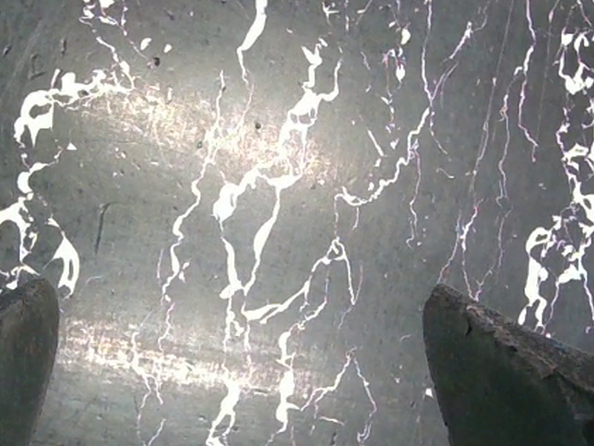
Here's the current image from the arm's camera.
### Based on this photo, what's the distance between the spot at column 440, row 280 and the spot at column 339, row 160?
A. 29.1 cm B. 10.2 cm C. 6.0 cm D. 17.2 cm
B

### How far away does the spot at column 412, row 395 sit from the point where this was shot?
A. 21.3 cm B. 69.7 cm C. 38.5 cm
C

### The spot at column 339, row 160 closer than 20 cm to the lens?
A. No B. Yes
A

